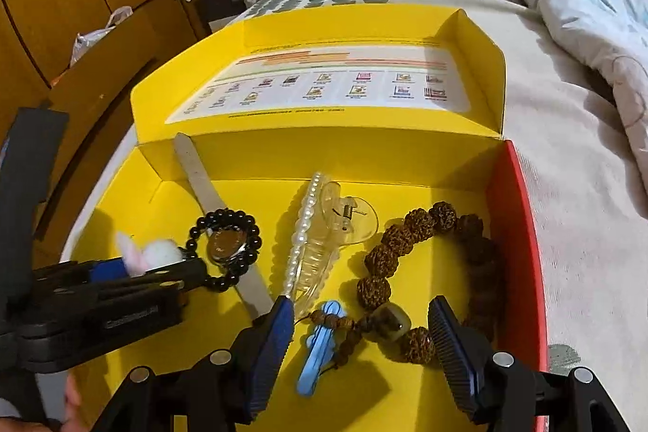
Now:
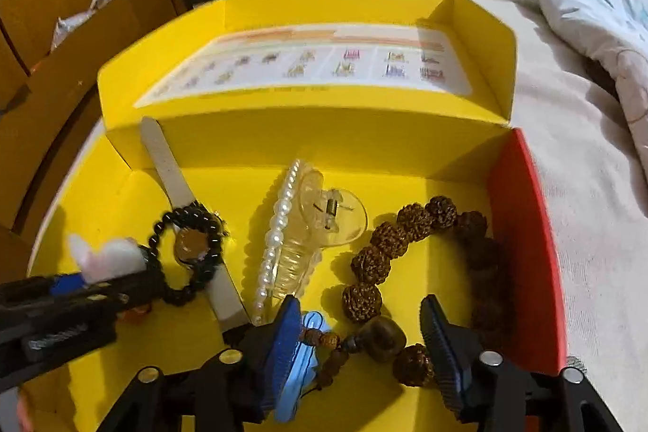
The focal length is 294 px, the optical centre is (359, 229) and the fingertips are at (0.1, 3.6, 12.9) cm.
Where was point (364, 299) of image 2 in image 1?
[375, 288]
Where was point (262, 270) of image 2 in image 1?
[288, 265]
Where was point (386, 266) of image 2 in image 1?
[395, 261]
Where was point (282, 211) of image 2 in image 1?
[306, 215]
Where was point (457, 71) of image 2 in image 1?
[458, 89]
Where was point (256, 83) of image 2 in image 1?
[279, 105]
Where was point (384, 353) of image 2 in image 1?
[393, 333]
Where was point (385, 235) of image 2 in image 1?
[393, 236]
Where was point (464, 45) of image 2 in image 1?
[467, 62]
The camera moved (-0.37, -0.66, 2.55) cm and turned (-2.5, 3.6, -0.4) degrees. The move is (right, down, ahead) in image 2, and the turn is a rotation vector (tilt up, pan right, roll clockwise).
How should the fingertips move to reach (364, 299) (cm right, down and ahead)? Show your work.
In image 1: (375, 288)
Lens distortion: small
With the camera's turn undone = (375, 288) rotated by (2.5, -3.6, 0.4) degrees = (356, 275)
Disparity in y = 275 − 299 = -24 px
Pixels from centre = 275 − 229 = 46 px
Depth = (focal length × move down − pixels from centre × move ahead) / disparity = (294 × (-0.66) − 46 × 2.55) / (-24) = (-194.04 − 117.3) / (-24) = -311.34 / (-24) = 13.0 cm
Right of the camera = (x − centre x) × depth / focal length = (364 − 359) × 13.0 / 294 = 0.2 cm
Down from the camera = (y − centre y) × depth / focal length = (299 − 229) × 13.0 / 294 = 3.1 cm
From the fingertips = (right, down, depth) − fingertips = (0.2, 3.1, 13.0) − (0.1, 3.6, 12.9) = (0.1, -0.5, 0.1) cm
Between the fingers? yes
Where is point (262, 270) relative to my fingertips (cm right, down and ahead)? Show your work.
In image 1: (288, 265)
Lens distortion: small
With the camera's turn undone = (288, 265) rotated by (2.5, -3.6, 0.4) degrees = (268, 252)
Disparity in y = 252 − 270 = -18 px
Pixels from centre = 252 − 229 = 23 px
Depth = (focal length × move down − pixels from centre × move ahead) / disparity = (294 × (-0.66) − 23 × 2.55) / (-18) = (-194.04 − 58.65) / (-18) = -252.69 / (-18) = 14.0 cm
Right of the camera ≈ -4.9 cm
Down from the camera ≈ 2.1 cm
From the fingertips = (right, down, depth) − fingertips = (-4.9, 2.1, 14.0) − (0.1, 3.6, 12.9) = (-5.0, -1.5, 1.1) cm
Between the fingers? no
